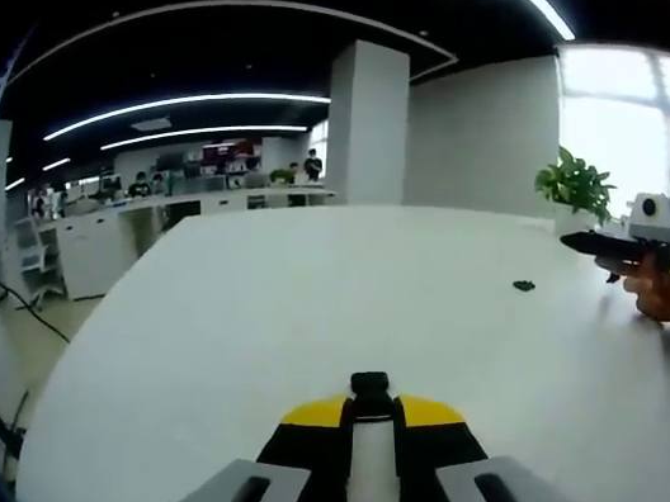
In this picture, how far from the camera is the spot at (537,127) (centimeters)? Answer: 181.3 cm
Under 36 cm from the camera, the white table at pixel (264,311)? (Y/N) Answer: Y
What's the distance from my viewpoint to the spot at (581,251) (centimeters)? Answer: 22.0 cm
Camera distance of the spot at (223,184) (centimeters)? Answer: 392.6 cm
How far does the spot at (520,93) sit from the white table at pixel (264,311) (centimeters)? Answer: 303.5 cm
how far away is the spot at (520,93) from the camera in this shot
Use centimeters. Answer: 188.5 cm
